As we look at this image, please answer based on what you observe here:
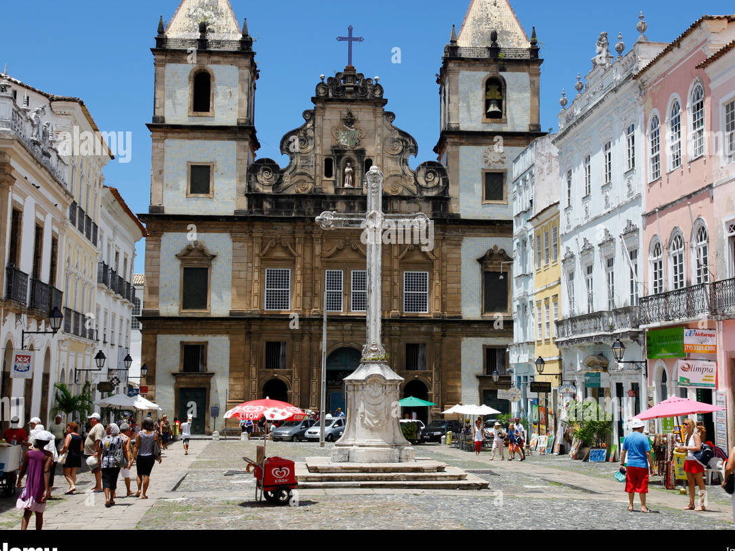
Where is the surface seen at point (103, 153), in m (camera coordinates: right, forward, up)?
(-10.87, 40.80, 5.03)

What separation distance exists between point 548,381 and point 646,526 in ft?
83.6

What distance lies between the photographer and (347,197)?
5420 centimetres

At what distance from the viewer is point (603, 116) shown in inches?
1286

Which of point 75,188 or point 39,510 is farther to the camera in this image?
point 75,188

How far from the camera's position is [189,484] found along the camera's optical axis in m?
22.3

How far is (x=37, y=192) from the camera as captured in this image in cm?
2848

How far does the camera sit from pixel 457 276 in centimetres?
5435

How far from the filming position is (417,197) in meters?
55.0

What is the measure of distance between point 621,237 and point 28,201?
58.0ft

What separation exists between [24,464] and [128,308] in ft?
131

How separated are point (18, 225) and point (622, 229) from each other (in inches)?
703

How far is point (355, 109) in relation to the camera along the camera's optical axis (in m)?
55.6

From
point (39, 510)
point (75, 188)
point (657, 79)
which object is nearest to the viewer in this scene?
point (39, 510)

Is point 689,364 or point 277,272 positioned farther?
point 277,272

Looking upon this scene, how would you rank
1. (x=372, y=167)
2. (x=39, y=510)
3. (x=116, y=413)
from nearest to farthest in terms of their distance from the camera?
1. (x=39, y=510)
2. (x=372, y=167)
3. (x=116, y=413)

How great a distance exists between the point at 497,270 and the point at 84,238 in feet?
80.8

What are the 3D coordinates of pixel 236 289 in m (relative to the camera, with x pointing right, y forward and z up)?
(-7.08, 53.44, -0.74)

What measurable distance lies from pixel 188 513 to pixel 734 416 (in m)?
13.9

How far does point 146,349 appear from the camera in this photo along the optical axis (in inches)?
2073

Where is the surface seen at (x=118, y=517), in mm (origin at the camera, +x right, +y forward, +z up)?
(-3962, 15826, -3856)

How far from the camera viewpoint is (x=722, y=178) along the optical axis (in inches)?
945
